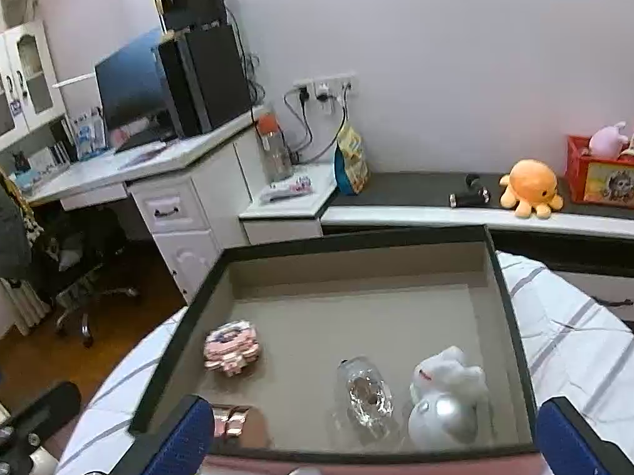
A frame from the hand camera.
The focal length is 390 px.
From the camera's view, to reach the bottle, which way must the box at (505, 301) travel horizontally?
left
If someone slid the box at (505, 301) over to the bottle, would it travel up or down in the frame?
down
